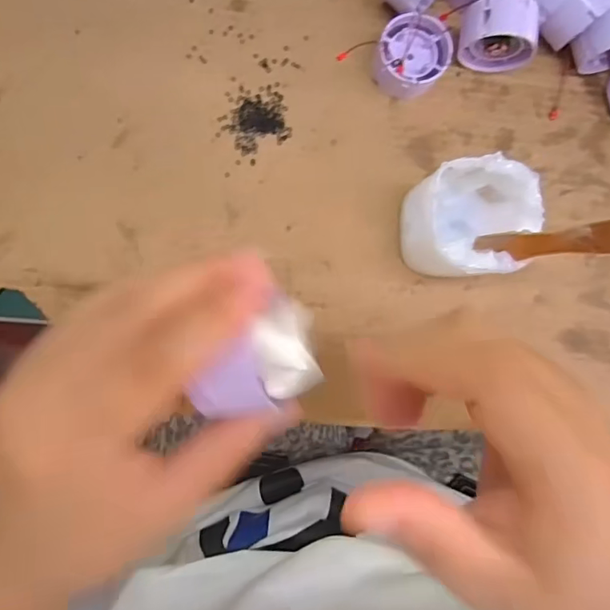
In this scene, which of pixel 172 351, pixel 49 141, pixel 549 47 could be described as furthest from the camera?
pixel 549 47

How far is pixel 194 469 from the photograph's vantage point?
18.1 cm

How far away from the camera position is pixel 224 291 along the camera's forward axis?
0.155 meters

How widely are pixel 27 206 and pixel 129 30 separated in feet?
0.437

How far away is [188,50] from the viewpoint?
313 millimetres

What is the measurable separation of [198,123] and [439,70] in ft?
0.526

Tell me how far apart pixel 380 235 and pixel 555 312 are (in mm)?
131

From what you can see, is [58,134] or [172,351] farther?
[58,134]

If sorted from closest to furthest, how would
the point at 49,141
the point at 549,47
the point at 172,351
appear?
the point at 172,351 → the point at 49,141 → the point at 549,47

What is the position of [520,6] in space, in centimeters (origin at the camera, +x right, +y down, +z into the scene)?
(13.0, -18.2, 29.2)

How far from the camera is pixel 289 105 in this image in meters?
0.323

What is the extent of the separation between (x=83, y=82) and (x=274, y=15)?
13.5cm

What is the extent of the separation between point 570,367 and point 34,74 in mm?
402

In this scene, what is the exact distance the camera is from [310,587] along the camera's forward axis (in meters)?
0.292

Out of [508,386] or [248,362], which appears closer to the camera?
[248,362]

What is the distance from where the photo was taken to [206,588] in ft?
0.990

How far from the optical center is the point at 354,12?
1.060 feet

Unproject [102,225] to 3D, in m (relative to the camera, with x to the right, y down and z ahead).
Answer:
(-0.130, -0.052, 0.309)

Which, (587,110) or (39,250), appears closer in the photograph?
(39,250)

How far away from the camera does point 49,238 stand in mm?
307

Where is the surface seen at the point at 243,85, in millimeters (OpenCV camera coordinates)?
(-41, -148, 319)

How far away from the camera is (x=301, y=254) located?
0.324 meters

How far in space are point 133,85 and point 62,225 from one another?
103mm
